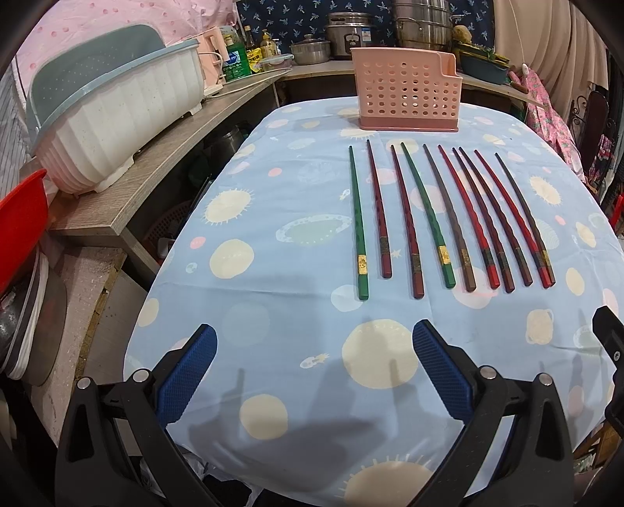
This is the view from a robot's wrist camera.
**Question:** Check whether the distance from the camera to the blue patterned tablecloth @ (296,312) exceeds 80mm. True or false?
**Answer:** true

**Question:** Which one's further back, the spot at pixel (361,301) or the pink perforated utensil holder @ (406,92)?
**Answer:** the pink perforated utensil holder @ (406,92)

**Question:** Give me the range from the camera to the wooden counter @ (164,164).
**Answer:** ~276mm

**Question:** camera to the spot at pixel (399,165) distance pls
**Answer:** ~277mm

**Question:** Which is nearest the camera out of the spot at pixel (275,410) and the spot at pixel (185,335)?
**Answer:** the spot at pixel (275,410)

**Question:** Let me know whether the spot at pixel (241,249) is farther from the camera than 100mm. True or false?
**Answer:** true

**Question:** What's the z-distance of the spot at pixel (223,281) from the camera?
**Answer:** ~212mm

